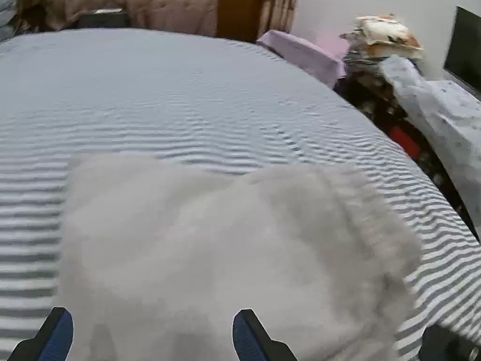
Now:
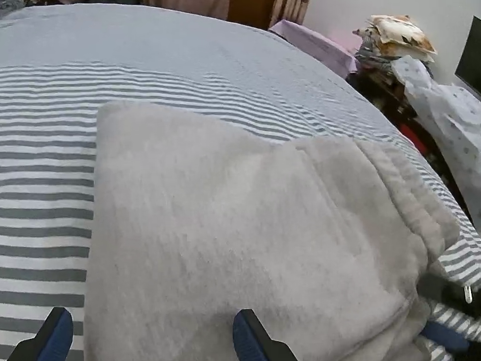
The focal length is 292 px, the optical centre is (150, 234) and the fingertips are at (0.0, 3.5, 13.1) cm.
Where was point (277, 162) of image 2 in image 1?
[230, 199]
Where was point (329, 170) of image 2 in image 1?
[285, 201]
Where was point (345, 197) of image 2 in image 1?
[299, 226]
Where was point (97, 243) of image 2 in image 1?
[65, 284]
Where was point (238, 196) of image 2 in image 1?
[188, 235]
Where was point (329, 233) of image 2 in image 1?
[277, 266]
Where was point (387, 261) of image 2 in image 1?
[342, 286]
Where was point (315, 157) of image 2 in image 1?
[270, 190]
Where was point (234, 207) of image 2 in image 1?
[183, 247]
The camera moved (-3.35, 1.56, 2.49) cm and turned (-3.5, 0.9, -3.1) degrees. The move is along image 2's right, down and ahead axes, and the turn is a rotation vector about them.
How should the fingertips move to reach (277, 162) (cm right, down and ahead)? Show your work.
In image 1: (230, 199)
Lens distortion: too large to triangulate
Depth ≈ 19.2 cm
Right of the camera ≈ 9.2 cm
Down from the camera ≈ -5.2 cm
Offset = (right, down, depth) - fingertips = (9.2, -5.2, 19.2) - (0.0, 3.5, 13.1) = (9.2, -8.7, 6.1) cm
Would closing now pinch that exact spot? no
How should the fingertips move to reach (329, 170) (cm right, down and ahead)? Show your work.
In image 1: (285, 201)
Lens distortion: too large to triangulate
Depth ≈ 19.8 cm
Right of the camera ≈ 14.4 cm
Down from the camera ≈ -5.1 cm
Offset = (right, down, depth) - fingertips = (14.4, -5.1, 19.8) - (0.0, 3.5, 13.1) = (14.4, -8.6, 6.7) cm
Would closing now pinch that exact spot? no
